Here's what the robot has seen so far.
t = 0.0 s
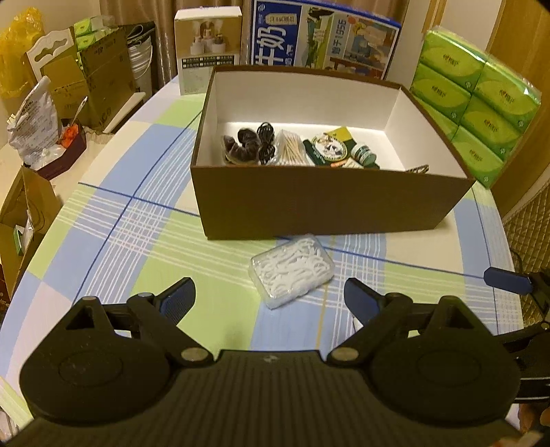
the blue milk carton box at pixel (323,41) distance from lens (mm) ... 388
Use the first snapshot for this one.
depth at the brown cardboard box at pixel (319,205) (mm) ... 267
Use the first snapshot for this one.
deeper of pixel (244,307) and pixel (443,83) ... pixel (443,83)
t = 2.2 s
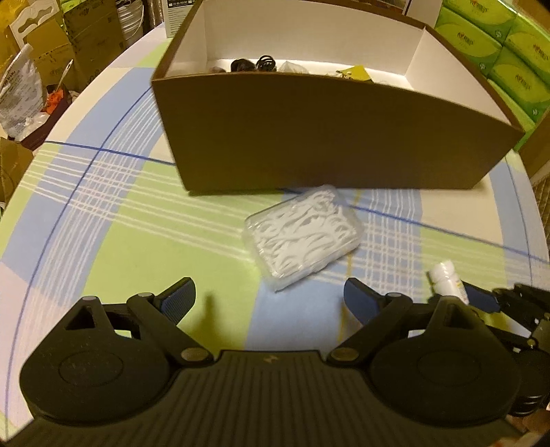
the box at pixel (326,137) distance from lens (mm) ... 171
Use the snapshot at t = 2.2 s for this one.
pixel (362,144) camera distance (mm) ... 178
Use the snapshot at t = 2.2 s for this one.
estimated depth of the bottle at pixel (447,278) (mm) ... 178
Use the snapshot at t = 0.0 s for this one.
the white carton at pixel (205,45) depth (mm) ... 406
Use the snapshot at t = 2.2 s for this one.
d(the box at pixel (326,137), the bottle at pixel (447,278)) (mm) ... 157
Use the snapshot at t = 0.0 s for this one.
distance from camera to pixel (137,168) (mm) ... 363
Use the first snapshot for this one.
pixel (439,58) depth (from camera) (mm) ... 341
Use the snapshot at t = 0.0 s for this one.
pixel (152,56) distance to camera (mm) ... 1177
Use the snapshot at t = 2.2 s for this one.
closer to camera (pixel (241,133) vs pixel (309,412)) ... pixel (309,412)
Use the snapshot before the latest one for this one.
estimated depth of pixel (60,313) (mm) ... 219
